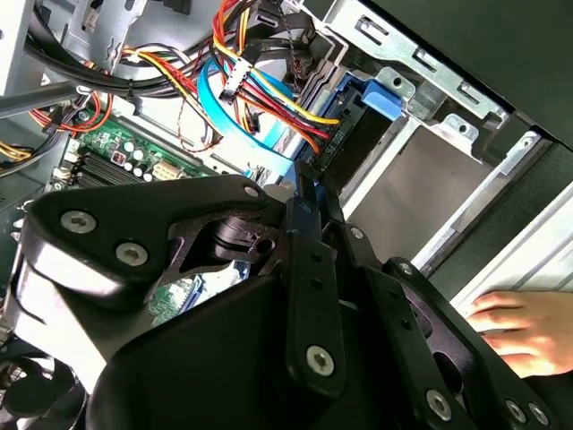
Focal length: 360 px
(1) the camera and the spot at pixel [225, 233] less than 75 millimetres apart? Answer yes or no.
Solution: no
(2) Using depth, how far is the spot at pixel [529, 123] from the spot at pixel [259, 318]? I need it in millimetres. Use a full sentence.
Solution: The distance of the spot at pixel [529, 123] from the spot at pixel [259, 318] is about 132 millimetres.
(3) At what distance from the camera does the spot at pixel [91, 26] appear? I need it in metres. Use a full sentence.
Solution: The spot at pixel [91, 26] has a depth from the camera of 0.223 metres.
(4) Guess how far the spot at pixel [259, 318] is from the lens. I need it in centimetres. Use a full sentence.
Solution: The z-distance from the camera to the spot at pixel [259, 318] is 7.8 centimetres.
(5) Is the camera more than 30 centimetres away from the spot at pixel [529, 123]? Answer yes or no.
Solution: no
